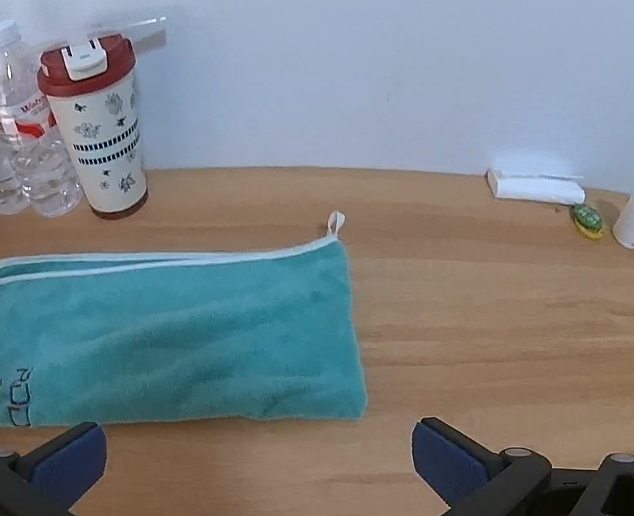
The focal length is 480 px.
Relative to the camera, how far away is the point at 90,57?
346 millimetres

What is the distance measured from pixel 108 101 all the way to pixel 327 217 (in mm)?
243

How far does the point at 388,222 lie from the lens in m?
0.49

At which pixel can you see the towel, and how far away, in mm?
[158,338], 379 mm

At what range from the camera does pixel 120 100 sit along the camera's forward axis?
1.282 ft

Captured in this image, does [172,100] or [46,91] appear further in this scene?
[172,100]

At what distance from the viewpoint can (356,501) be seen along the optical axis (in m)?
0.31

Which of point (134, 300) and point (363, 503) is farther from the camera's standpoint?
point (134, 300)

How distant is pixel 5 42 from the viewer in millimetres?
336

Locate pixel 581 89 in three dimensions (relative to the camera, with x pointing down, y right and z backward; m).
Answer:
(-0.199, 0.303, -0.470)

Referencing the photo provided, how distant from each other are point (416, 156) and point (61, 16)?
41.0 cm

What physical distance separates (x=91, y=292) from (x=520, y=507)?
0.41 m

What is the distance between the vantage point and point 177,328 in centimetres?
38.5

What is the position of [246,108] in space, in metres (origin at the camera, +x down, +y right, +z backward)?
(-0.159, -0.071, -0.489)

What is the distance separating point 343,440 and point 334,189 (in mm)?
278

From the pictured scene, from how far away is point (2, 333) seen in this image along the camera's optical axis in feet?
1.22

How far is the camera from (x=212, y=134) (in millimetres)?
508

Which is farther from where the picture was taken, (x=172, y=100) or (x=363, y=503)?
(x=172, y=100)
